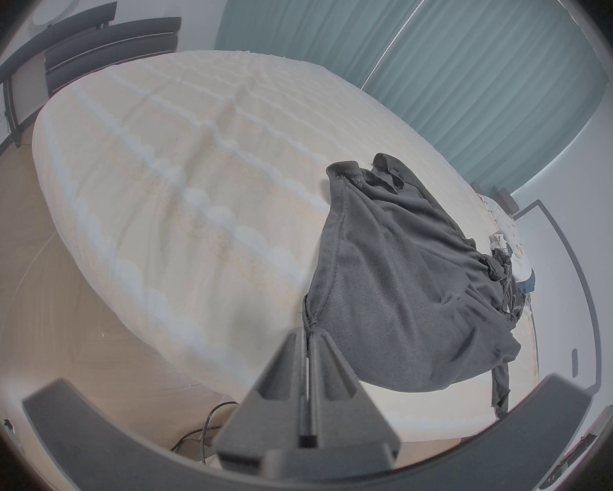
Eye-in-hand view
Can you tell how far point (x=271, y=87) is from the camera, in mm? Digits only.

289

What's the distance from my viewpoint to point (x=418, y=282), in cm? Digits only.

15.7

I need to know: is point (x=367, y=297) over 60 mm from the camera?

yes

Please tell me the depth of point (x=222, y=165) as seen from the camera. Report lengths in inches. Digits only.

5.7

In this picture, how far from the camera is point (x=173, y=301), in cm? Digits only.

8.9

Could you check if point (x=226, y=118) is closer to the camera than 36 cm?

yes

